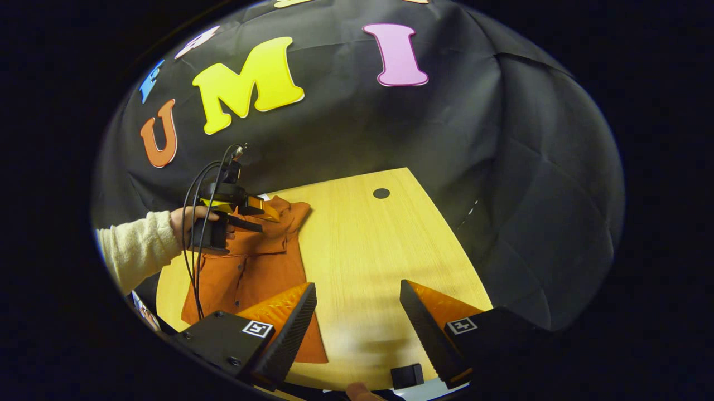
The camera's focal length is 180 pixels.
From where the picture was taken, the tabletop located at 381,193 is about 0.592 m away.
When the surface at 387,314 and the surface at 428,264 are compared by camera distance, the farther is the surface at 428,264.
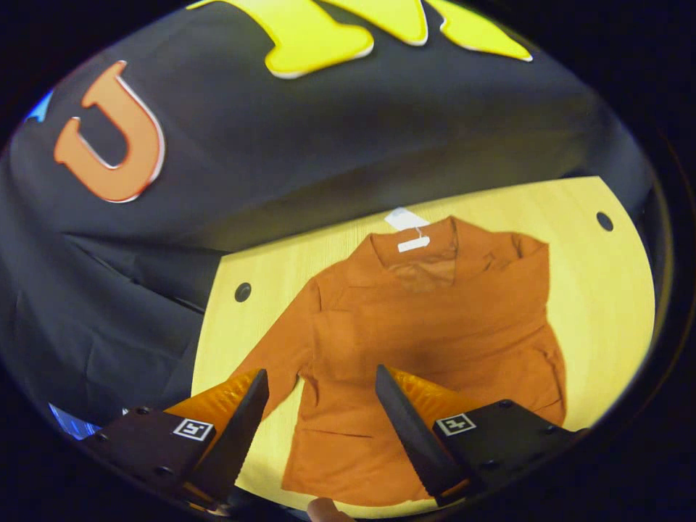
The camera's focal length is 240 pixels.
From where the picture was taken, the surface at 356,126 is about 0.257 m away.
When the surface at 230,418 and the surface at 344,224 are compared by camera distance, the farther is the surface at 344,224.
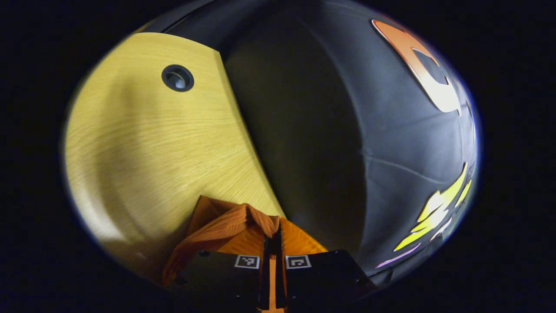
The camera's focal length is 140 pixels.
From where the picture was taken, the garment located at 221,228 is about 0.099 m away.
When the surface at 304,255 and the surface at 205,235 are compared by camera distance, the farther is the surface at 205,235.
